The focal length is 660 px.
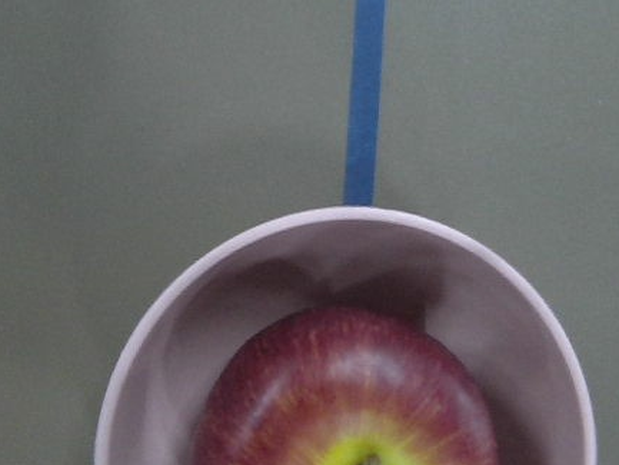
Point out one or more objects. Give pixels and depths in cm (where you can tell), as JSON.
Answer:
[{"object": "apple", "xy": [348, 438], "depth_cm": 16.5}, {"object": "bowl", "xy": [165, 338]}]

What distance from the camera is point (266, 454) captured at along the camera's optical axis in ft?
0.540

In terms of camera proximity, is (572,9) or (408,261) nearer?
(408,261)

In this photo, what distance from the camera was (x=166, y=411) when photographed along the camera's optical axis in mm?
188

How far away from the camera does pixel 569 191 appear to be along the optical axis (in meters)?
0.221

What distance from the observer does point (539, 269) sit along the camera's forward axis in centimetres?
22.0

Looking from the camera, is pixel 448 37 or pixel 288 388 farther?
pixel 448 37

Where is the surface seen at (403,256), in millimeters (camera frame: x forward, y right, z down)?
(182, 26, 7)

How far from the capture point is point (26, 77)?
0.700ft

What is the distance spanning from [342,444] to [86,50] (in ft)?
0.475

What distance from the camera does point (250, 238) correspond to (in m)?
0.164

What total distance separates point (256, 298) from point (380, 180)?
0.058 meters

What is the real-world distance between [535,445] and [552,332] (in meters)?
0.036

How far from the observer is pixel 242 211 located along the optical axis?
0.217 metres

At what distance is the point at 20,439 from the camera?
0.215 meters

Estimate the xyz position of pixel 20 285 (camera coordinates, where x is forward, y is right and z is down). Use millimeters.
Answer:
(214, -91, 17)

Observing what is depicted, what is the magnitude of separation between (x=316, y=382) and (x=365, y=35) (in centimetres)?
11.6

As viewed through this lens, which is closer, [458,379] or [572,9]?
[458,379]
